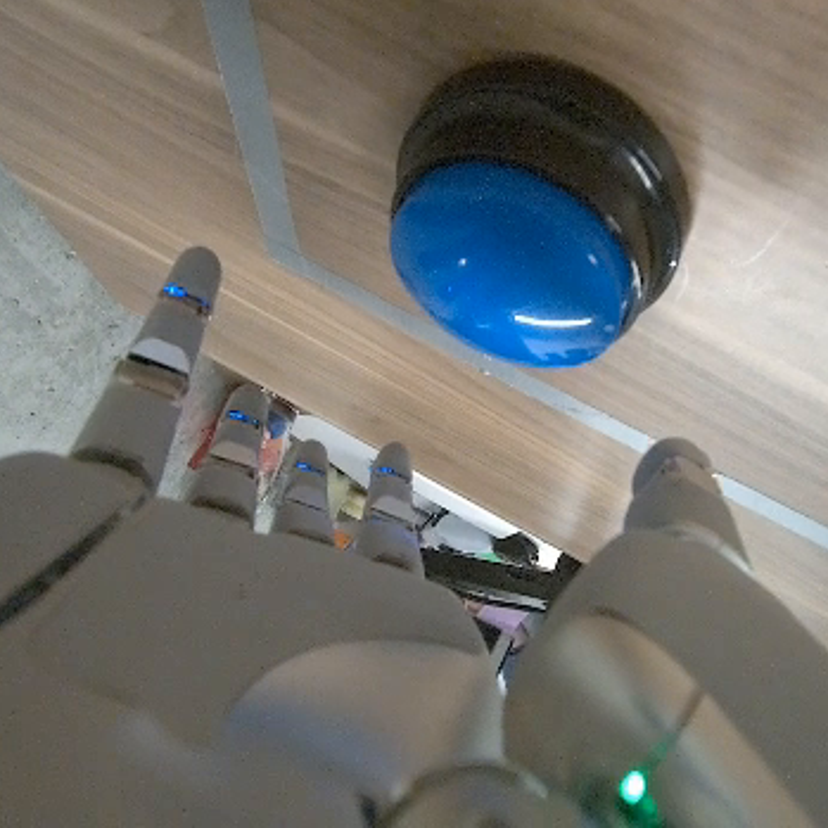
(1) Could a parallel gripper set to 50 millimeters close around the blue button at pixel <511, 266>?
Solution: No
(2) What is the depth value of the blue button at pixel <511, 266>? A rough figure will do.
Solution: Approximately 14 centimeters
